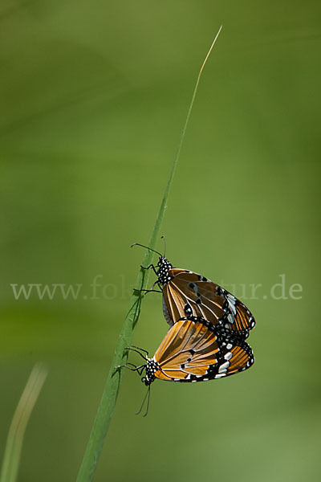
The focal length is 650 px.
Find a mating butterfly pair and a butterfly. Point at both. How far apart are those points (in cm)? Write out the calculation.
Mating butterfly pair: at (197, 328), depth ≈ 25.2 cm
Butterfly: at (193, 355), depth ≈ 26.0 cm
Offset across the image ≈ 1.2 cm
Depth offset = 26.0 - 25.2 = 0.8 cm
Distance = sqrt(offset across the image^2 + depth offset^2) = sqrt(1.2^2 + 0.8^2) = 1.4 cm
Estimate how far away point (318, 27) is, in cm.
36.6
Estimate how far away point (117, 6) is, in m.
0.37
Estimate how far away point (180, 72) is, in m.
0.38
